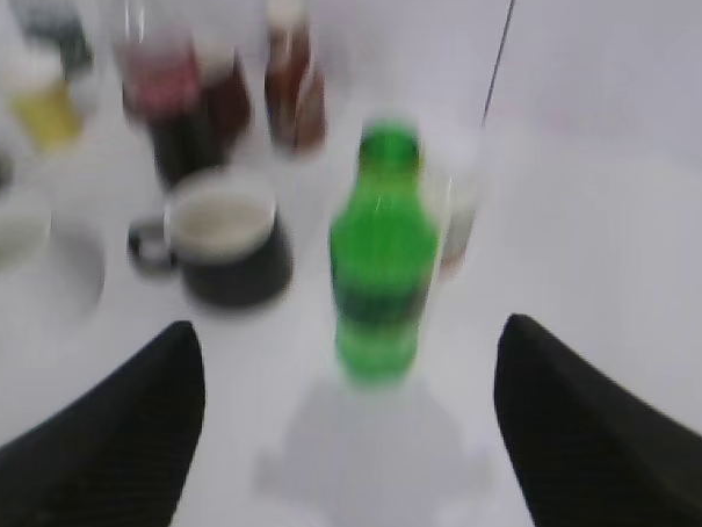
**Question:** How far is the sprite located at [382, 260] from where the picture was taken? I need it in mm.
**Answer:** Depth: 269 millimetres.

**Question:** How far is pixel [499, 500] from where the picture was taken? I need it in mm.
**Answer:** Depth: 350 millimetres.

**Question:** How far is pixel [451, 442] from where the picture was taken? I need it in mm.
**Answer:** Depth: 370 millimetres.

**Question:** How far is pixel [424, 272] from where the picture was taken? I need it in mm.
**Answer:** Depth: 275 millimetres.

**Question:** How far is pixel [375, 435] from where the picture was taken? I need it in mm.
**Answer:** Depth: 375 millimetres.

